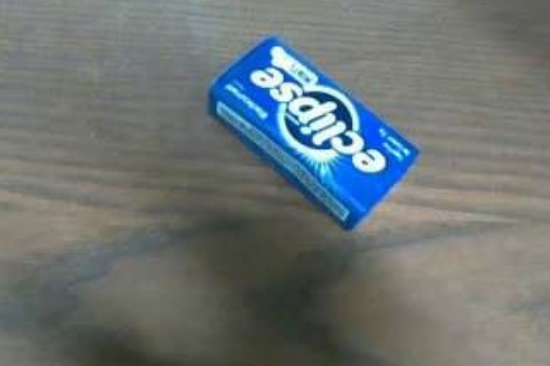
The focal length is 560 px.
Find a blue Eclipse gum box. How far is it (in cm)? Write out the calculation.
Location: (305, 126)
Endpoints: (235, 63), (386, 194)
Apparent size = √((386 − 235)² + (194 − 63)²) = 200 px
Real size ≈ 7.7 cm
Distance = focal length × real size / apparent size = 560 × 7.7 / 200 = 21.6 cm
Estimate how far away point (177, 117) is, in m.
0.23
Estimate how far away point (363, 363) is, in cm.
20.2
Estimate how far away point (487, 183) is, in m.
0.23
